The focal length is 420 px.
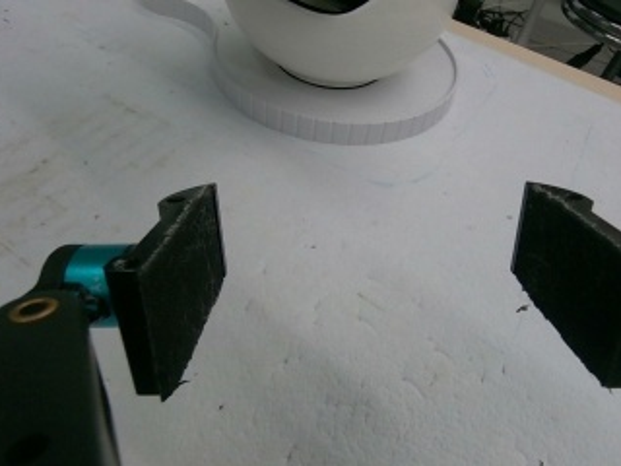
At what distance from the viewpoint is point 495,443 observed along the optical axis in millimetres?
146

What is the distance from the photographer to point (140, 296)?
74mm

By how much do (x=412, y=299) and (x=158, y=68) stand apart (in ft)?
0.718

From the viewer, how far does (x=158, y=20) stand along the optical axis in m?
0.317

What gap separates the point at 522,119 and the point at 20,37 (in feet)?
1.109

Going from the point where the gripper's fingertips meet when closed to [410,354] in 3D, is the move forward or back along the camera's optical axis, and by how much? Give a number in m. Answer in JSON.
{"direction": "forward", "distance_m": 0.054}

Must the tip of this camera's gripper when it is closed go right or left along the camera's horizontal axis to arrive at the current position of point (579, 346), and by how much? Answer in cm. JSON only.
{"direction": "right", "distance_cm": 4.2}

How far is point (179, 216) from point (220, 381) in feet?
0.279

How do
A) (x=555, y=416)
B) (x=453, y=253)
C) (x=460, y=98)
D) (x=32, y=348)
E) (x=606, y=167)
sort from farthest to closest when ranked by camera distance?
(x=460, y=98), (x=606, y=167), (x=453, y=253), (x=555, y=416), (x=32, y=348)

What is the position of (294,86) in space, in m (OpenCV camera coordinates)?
(-0.010, -0.088, 0.255)

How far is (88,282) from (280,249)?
0.115m

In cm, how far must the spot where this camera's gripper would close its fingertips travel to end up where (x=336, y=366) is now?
6.7

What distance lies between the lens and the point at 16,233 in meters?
0.189

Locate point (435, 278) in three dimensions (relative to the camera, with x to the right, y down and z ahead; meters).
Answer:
(0.057, 0.021, 0.189)

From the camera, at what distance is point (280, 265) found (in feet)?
0.618

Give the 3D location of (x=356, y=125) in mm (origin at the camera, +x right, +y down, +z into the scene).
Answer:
(26, -61, 237)

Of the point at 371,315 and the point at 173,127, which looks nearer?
the point at 371,315

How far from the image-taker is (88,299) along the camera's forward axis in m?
0.081

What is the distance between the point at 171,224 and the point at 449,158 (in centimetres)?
19.5

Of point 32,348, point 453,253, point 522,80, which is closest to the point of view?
point 32,348

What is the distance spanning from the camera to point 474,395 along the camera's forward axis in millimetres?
157

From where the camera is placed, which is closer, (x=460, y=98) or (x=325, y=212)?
(x=325, y=212)

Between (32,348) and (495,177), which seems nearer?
(32,348)

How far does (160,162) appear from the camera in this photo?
0.224 m

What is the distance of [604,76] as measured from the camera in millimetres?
881

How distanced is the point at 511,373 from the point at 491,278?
4.5 centimetres

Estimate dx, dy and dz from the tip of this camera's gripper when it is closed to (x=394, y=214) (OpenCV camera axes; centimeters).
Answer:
(2.8, -1.6, 10.1)
